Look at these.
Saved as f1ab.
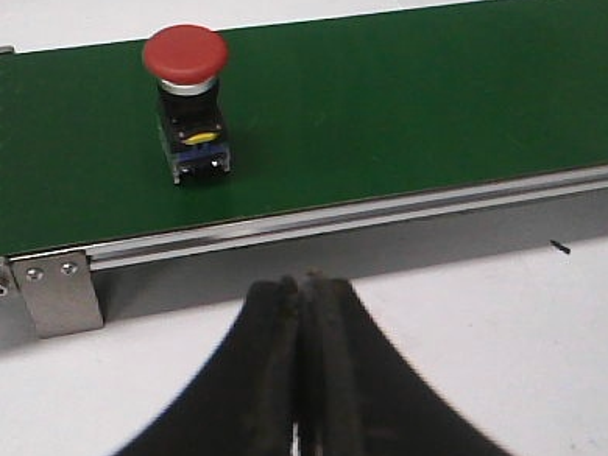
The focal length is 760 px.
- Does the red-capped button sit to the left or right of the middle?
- left
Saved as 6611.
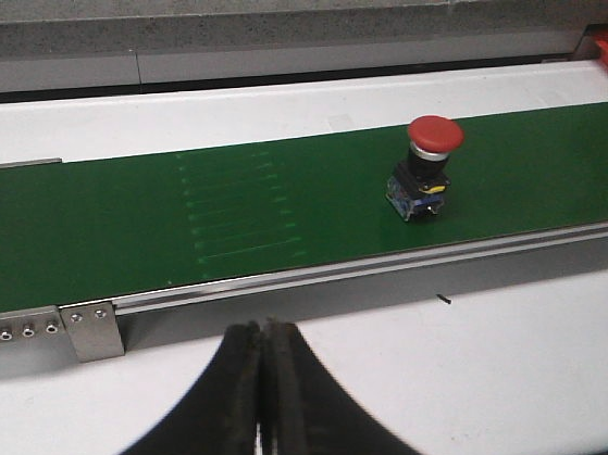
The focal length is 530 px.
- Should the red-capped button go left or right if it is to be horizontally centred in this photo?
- left
